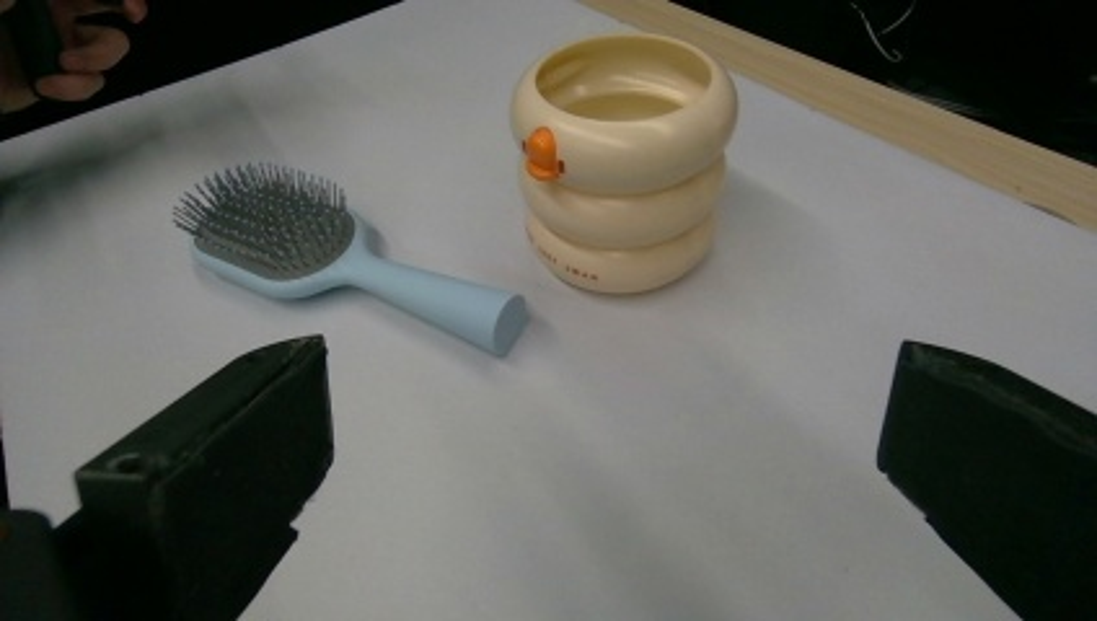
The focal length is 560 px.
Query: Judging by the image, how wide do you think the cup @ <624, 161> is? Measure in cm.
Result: Somewhere near 9.4 cm.
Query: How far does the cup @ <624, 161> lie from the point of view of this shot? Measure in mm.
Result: The depth is 228 mm.
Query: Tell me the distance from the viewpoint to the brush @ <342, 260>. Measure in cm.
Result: Around 30.5 cm.
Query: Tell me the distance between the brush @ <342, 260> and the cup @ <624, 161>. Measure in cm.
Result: Close to 16.5 cm.
